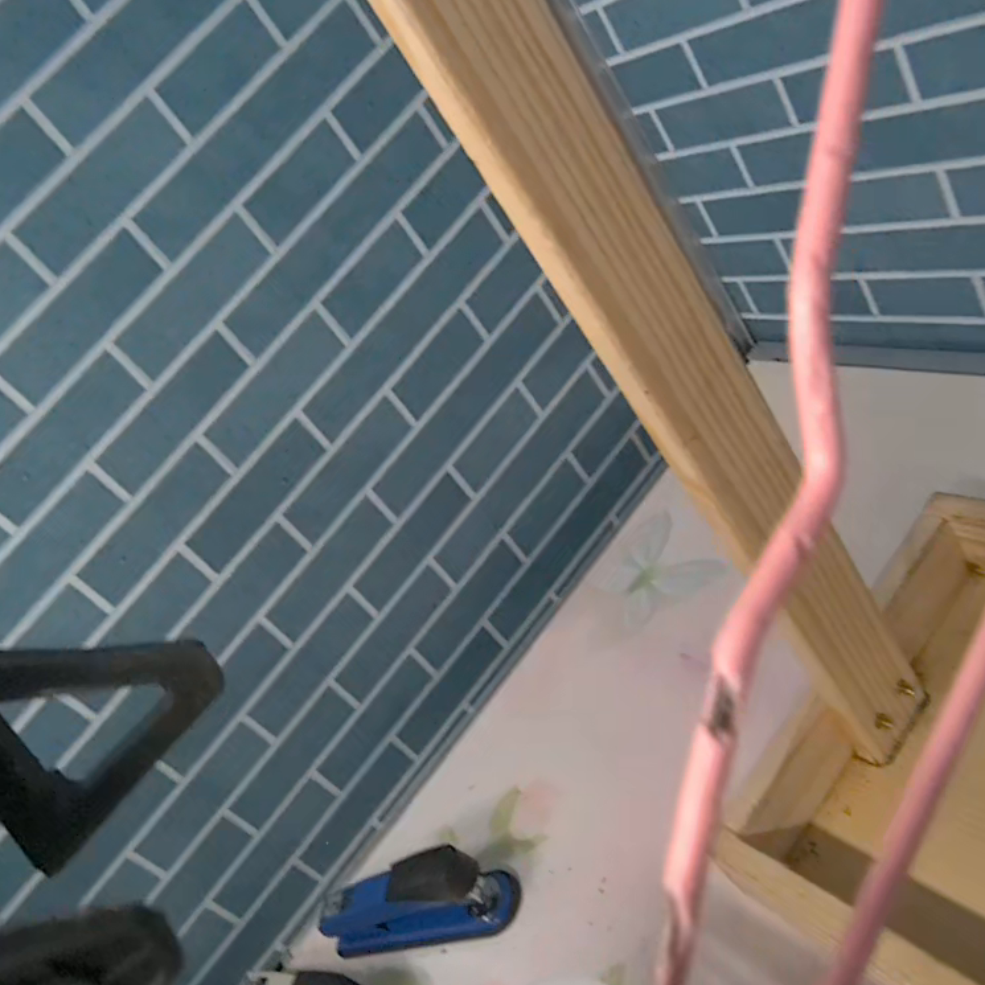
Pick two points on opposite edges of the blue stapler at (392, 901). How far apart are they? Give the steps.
True size ≈ 14.1 cm
Edge pixels: (323, 913), (518, 882)
Apparent size = √((518 - 323)² + (913 - 882)²) = 197 px
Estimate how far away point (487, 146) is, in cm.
29.7
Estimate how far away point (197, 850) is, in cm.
70.3
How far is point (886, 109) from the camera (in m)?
0.572
